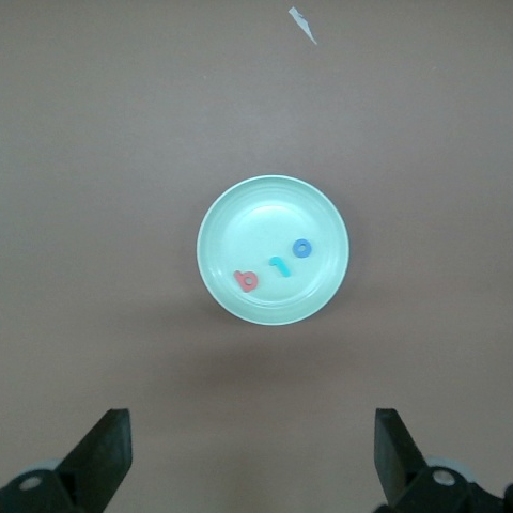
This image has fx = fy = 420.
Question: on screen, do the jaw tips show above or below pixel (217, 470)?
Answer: above

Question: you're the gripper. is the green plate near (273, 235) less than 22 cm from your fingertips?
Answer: no

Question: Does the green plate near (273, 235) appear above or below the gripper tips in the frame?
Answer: above

